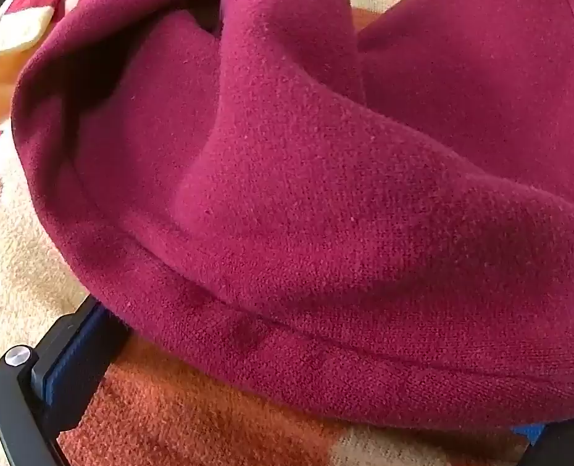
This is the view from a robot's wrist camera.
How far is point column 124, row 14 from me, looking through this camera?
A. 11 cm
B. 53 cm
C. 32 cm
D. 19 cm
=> A
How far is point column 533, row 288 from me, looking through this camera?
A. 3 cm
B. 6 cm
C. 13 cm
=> B
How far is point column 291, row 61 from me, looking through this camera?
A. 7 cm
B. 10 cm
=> A
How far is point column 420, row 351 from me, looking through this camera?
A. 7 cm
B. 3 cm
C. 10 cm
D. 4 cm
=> A
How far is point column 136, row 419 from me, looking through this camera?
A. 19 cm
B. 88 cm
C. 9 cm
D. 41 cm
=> C
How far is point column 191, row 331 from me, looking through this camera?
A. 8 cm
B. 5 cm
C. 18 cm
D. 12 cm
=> A
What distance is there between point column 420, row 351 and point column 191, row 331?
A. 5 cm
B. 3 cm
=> A
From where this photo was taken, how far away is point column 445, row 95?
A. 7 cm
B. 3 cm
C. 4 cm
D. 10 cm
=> D
